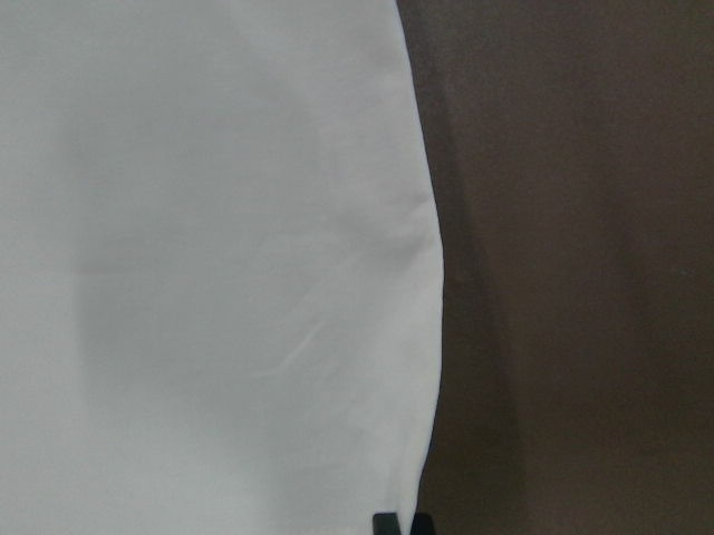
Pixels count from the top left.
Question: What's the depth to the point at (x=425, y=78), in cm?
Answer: Around 17.8 cm

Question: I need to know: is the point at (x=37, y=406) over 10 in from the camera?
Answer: No

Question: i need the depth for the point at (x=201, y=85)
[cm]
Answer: Around 17.8 cm

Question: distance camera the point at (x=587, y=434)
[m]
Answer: Around 0.173 m

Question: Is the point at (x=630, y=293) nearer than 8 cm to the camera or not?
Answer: No

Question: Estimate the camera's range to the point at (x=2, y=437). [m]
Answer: Around 0.174 m

